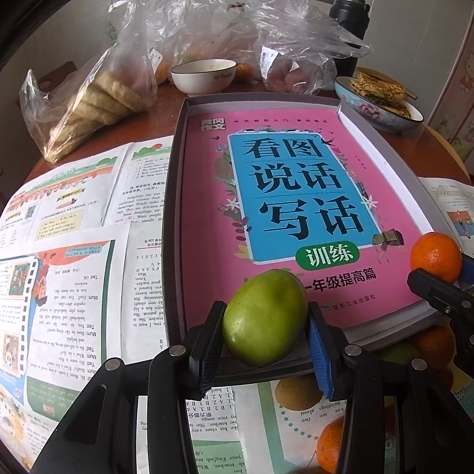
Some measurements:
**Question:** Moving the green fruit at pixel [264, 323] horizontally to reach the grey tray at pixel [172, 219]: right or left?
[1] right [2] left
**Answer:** [2] left

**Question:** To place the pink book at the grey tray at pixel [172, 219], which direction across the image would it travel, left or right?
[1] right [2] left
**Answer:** [2] left

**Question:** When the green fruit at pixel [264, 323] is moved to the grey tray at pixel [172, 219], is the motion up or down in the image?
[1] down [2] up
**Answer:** [2] up

